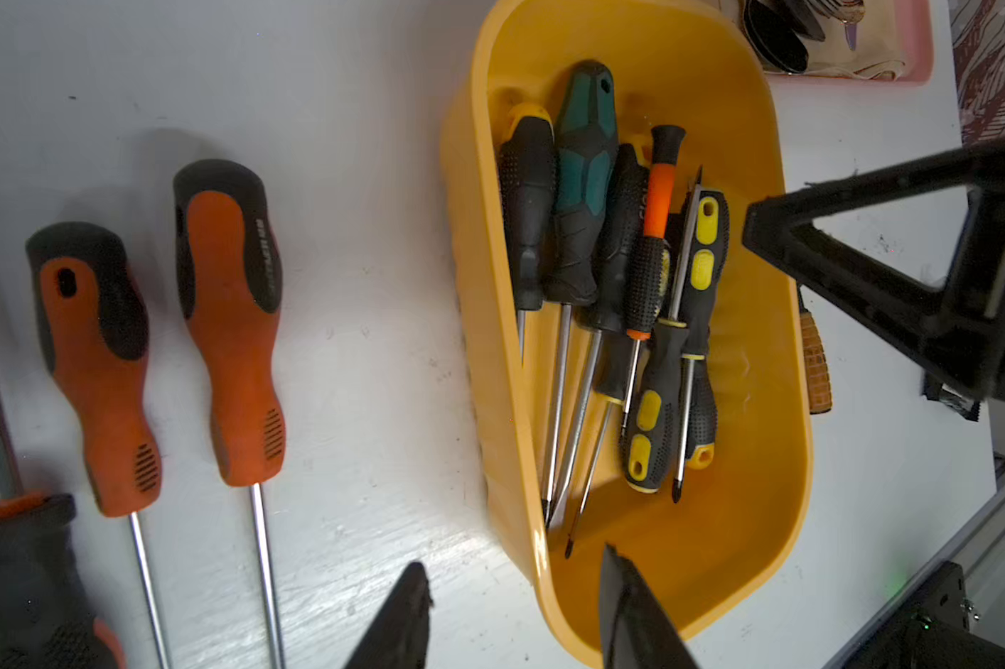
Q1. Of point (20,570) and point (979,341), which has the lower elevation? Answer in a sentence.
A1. Point (20,570) is lower.

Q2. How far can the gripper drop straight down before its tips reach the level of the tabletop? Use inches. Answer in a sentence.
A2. I'd estimate 4.6 in.

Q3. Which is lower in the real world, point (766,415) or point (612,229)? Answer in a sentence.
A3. It's point (612,229).

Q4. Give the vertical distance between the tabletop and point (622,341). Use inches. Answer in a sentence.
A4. It's 0.7 in up.

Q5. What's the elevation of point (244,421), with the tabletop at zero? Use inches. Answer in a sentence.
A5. Its height is 0.8 in.

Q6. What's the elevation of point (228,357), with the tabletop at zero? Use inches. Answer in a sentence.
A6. It's 0.9 in up.

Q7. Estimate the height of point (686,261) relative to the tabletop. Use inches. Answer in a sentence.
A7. It's 1.4 in up.

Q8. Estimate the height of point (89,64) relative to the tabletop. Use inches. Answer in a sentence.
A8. It's 0.0 in up.

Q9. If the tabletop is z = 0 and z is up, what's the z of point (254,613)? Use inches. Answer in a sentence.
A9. It's 0.0 in up.

